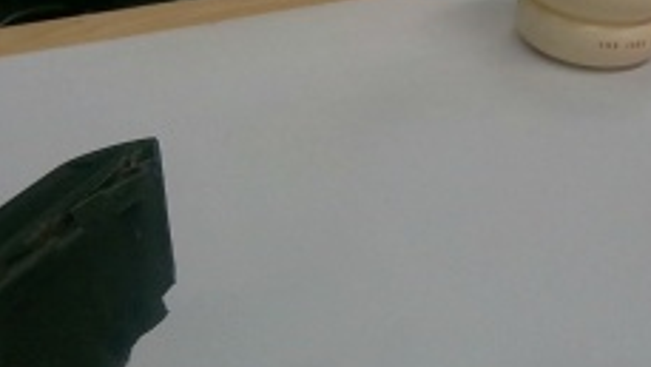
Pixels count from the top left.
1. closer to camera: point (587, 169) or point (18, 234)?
Point (18, 234).
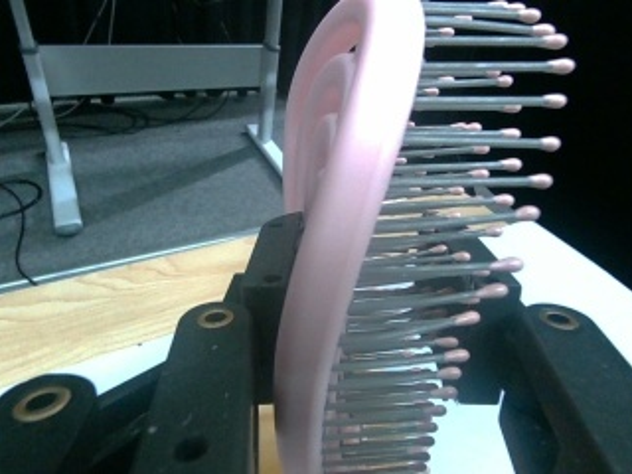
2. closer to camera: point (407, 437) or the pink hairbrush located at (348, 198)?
The pink hairbrush located at (348, 198).
